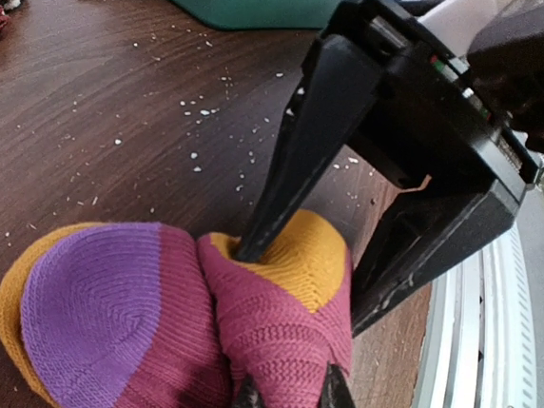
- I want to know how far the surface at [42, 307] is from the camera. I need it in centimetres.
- 7.2 cm
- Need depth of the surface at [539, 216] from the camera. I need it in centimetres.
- 39.5 cm
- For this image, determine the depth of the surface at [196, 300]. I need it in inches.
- 3.9 in
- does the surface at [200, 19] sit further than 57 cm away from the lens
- no
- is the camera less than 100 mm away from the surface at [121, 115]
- no
